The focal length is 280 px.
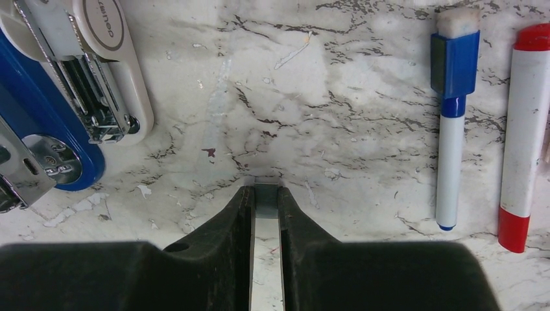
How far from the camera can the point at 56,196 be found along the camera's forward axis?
0.519 feet

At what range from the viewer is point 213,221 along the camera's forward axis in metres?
0.096

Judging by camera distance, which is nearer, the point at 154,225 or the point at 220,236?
the point at 220,236

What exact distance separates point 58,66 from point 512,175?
19.8 cm

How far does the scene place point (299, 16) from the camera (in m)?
0.106

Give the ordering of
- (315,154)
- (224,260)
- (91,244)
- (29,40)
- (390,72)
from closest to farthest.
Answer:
(91,244) → (224,260) → (29,40) → (390,72) → (315,154)

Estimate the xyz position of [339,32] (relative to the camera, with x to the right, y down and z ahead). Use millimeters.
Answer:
(24, -48, 108)

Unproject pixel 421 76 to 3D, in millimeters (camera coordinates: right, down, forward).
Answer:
(60, -34, 116)

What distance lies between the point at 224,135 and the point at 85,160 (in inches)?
2.71

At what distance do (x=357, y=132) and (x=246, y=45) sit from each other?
0.063m

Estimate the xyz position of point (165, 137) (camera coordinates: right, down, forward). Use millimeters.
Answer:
(-53, -9, 135)

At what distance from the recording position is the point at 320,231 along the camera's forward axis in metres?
0.086

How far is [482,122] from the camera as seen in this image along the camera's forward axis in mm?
126

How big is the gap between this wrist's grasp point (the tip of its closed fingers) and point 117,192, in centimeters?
8.3

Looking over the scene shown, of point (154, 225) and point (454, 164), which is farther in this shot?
point (154, 225)

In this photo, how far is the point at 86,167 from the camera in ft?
0.450

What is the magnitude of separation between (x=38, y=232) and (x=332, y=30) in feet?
0.680

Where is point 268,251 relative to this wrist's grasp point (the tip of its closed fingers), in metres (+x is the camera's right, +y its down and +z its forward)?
(0.000, 0.041, 0.029)

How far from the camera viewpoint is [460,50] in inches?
3.86

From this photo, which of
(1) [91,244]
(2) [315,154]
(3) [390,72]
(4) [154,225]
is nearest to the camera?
(1) [91,244]

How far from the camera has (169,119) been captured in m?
0.130

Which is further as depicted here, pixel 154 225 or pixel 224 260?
pixel 154 225

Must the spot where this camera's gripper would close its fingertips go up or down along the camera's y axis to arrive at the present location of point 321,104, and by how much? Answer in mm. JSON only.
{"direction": "up", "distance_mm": 42}

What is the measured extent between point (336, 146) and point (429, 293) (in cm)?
10.8

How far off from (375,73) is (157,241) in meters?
0.157

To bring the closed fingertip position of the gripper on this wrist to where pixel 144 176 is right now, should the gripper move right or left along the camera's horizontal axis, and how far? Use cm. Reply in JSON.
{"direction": "left", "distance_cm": 6.4}

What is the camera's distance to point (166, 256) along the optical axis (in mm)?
40
